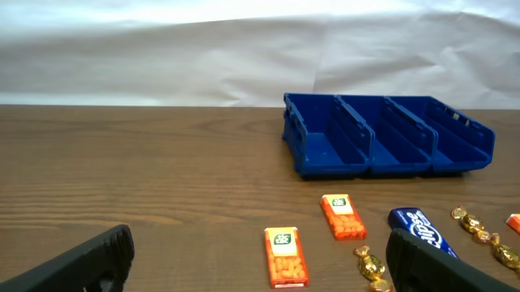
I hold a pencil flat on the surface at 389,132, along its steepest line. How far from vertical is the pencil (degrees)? 2°.
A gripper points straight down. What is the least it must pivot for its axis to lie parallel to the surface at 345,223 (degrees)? 85°.
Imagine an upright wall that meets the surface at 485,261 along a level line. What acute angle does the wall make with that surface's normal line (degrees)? 0°.
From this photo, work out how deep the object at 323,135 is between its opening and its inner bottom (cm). 8 cm.
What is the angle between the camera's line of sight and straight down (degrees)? 58°.
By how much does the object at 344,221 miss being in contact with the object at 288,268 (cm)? 5 cm.
